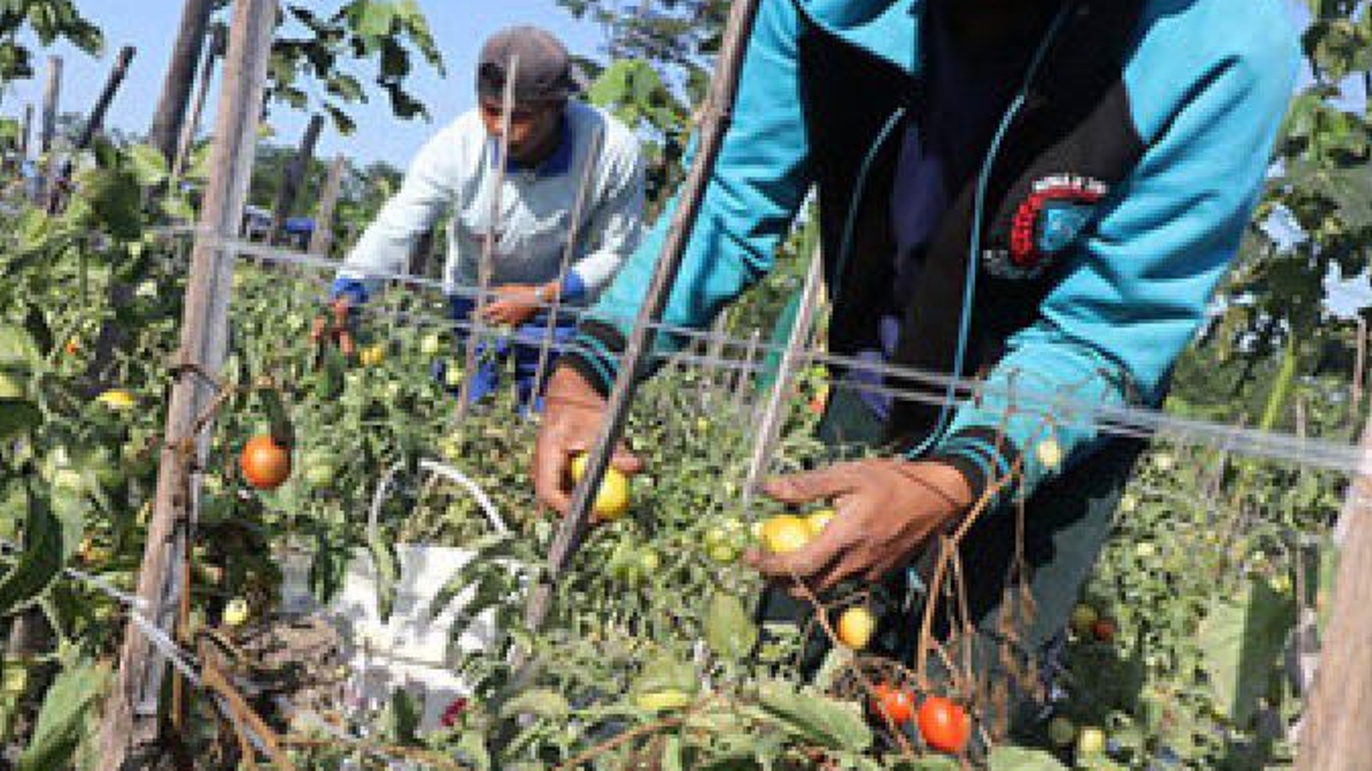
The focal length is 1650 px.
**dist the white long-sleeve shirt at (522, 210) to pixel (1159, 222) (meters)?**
Just about 1.81m.

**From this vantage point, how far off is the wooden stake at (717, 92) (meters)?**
The camera is 1.19m from the wooden stake at (717, 92).

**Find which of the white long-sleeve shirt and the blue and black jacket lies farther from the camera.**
It would be the white long-sleeve shirt.

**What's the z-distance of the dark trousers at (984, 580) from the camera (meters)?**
Maybe 1.36m.

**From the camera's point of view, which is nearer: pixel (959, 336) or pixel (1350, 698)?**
The nearer one is pixel (1350, 698).

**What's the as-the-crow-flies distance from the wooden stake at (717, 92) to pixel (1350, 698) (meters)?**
About 0.69m.

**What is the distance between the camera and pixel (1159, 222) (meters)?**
Roughly 1.27m from the viewpoint.

